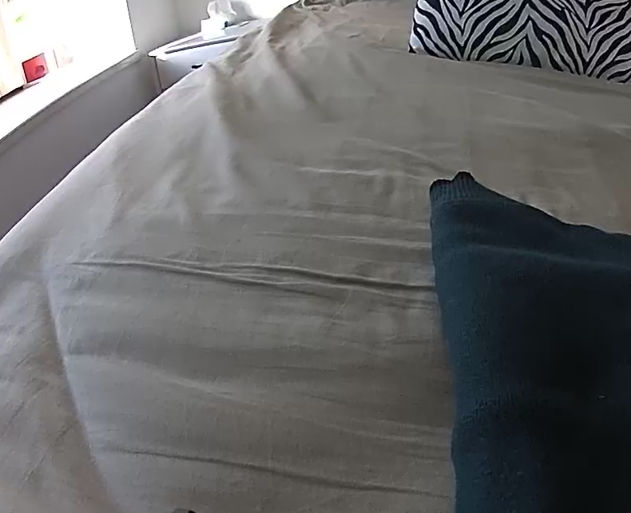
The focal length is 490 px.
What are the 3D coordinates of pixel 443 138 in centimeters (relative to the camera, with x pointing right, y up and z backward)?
(13.8, 13.7, -53.0)

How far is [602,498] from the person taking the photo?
147 mm

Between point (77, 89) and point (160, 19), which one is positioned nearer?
point (77, 89)

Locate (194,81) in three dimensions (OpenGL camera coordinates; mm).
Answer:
(-233, 333, -863)

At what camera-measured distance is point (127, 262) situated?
379 mm

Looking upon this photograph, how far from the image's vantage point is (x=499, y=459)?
165 millimetres

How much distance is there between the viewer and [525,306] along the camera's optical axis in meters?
0.230

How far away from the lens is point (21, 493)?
0.210 metres

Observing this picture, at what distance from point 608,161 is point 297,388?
0.439 m

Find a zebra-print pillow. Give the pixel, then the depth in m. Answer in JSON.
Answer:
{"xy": [559, 24], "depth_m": 0.803}

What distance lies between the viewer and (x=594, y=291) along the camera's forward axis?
236 millimetres

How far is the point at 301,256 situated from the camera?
35.5 cm

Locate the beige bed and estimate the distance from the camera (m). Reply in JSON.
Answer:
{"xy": [217, 312], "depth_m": 0.315}

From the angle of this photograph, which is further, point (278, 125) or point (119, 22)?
point (119, 22)

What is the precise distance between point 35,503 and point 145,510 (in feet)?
0.228

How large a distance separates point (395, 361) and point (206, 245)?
189 mm

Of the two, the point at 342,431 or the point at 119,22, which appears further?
the point at 119,22

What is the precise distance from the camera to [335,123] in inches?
23.28

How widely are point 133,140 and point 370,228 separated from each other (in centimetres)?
40.4

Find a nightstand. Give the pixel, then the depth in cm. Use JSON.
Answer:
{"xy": [200, 43], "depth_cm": 195.7}
